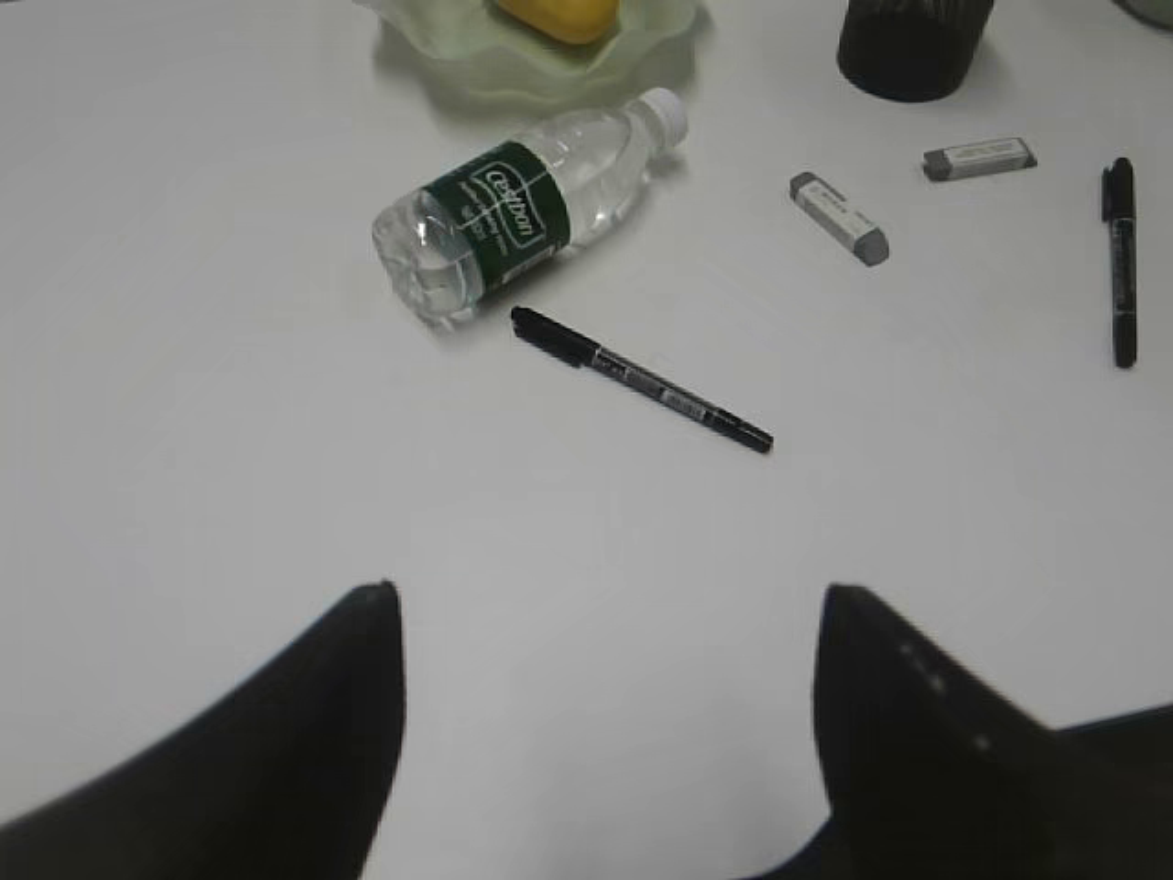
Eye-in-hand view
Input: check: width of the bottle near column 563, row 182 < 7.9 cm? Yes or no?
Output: Yes
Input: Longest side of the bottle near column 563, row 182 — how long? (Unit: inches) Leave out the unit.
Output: 7.0
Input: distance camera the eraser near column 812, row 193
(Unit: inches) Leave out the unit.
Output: 18.8
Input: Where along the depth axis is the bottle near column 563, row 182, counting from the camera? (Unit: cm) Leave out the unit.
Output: 43.3
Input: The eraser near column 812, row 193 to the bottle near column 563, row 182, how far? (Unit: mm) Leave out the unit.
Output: 138
